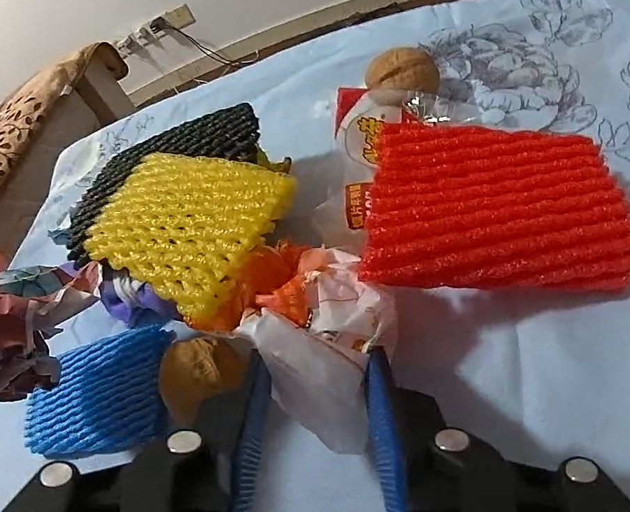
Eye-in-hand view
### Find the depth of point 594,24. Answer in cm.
19.2

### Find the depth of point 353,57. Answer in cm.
25.2

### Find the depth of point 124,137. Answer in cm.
32.6

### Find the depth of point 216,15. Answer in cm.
146.4

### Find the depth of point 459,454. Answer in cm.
7.2

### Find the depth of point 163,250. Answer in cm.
13.9

